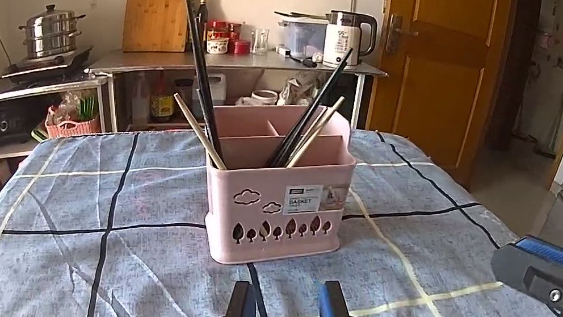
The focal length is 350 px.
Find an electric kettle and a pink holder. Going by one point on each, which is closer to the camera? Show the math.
Electric kettle: at (343, 30), depth ≈ 124.6 cm
Pink holder: at (264, 212), depth ≈ 34.6 cm
Comparison: 34.6 < 124.6
Closer to the camera: pink holder
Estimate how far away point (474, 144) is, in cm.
183.7
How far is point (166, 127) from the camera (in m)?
1.576
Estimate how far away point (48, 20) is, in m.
1.012
